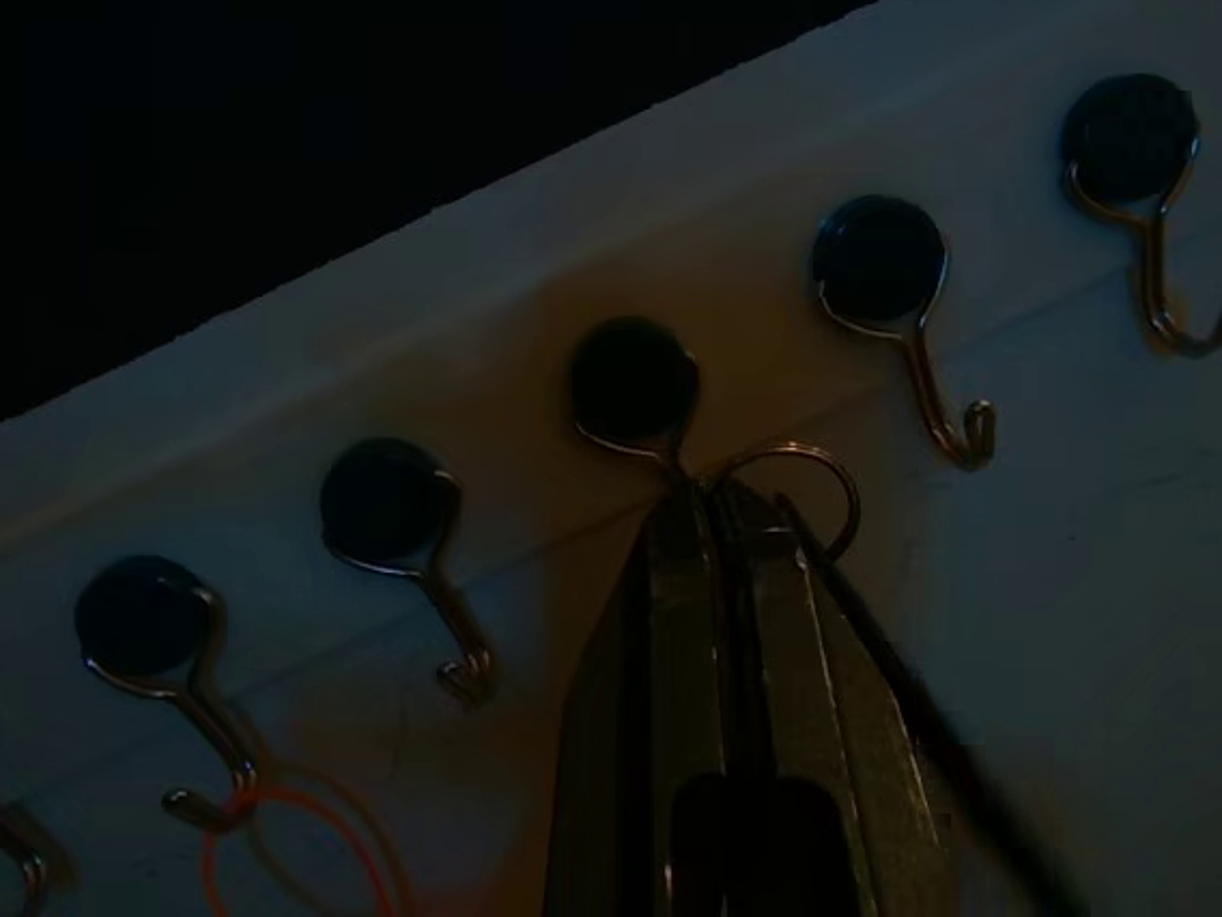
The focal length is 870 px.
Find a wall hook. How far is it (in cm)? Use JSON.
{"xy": [1130, 132], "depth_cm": 11.7}
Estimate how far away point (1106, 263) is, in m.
0.117
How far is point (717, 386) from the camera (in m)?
0.122
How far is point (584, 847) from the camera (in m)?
0.068
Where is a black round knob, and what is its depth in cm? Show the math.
Position in the image: (140, 616)
Edge pixels: (76, 615), (209, 615)
Size in pixels = 209 - 76 = 133 px
Actual size ≈ 1.9 cm
Distance = focal length * actual size / size in pixels = 870 * 1.9 / 133 = 12.4 cm
